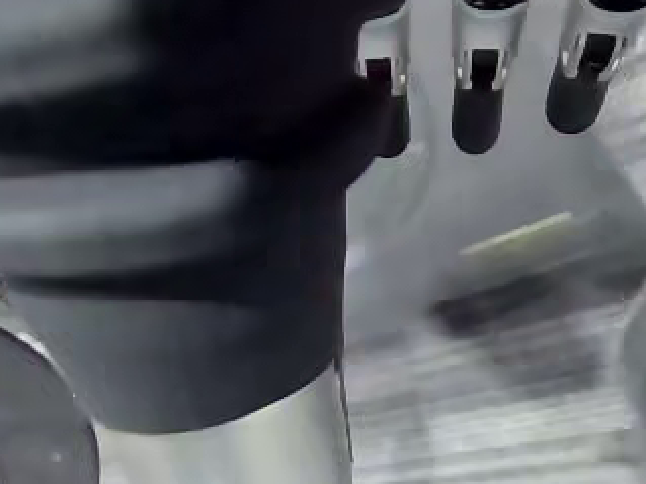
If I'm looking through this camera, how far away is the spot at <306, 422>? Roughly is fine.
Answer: 7 cm.
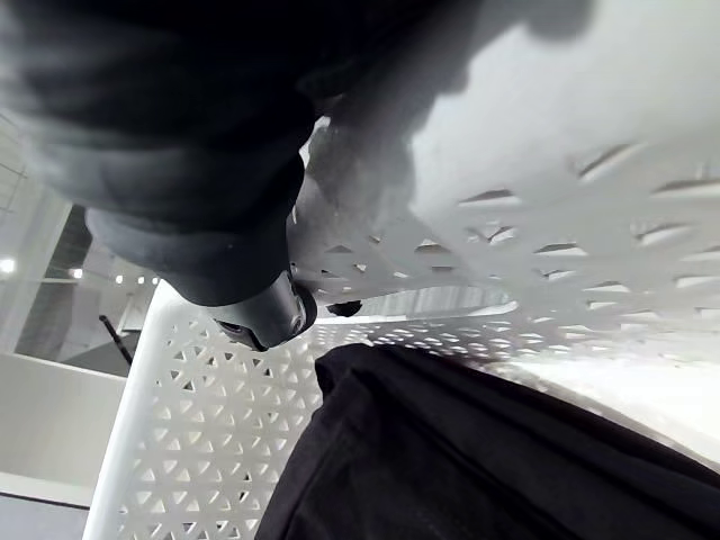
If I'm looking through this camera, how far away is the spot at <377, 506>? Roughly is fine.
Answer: 15 cm.
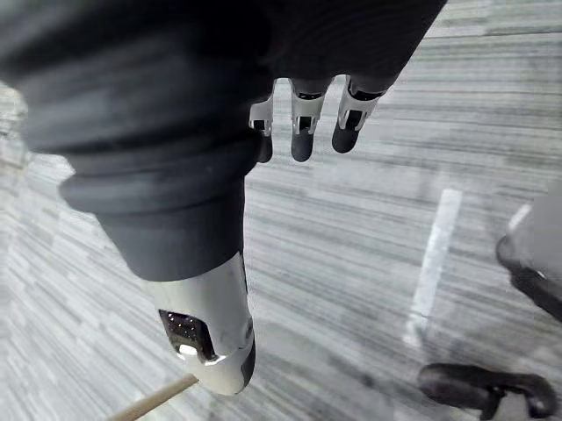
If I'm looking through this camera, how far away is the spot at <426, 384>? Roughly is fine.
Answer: 51 cm.
